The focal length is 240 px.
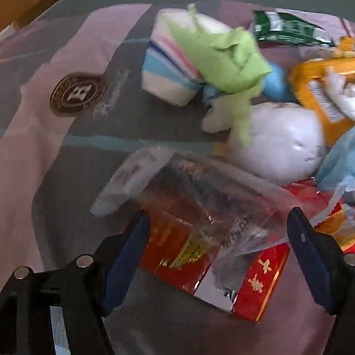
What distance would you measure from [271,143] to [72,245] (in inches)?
6.50

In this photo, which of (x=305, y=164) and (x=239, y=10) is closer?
(x=305, y=164)

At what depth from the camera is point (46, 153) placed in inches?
8.82

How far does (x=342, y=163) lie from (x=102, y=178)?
0.185m

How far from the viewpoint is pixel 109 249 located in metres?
0.088

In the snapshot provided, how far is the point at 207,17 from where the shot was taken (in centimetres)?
17.6

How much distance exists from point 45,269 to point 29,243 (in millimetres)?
29

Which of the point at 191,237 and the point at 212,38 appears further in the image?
the point at 212,38

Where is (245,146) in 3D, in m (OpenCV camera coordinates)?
(0.045, -0.020, 0.152)

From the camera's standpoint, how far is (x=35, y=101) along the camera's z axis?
10.67 inches

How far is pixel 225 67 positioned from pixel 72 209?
171mm

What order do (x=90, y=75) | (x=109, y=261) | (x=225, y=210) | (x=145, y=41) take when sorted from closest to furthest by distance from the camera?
(x=109, y=261) < (x=225, y=210) < (x=90, y=75) < (x=145, y=41)

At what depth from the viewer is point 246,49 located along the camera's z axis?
16.6cm

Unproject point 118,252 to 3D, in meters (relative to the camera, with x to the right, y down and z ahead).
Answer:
(-0.023, 0.028, 0.086)

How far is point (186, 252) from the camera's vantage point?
0.456 ft

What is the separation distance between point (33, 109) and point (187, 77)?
0.206 m

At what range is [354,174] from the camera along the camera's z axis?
0.385ft

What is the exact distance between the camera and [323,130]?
0.162m

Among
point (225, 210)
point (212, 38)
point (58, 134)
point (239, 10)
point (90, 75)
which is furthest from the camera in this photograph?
point (239, 10)

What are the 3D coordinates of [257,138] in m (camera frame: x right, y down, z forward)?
(0.051, -0.025, 0.149)

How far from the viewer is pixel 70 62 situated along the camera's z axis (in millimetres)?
315

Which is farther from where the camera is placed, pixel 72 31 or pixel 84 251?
pixel 72 31

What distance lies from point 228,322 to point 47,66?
40.4cm
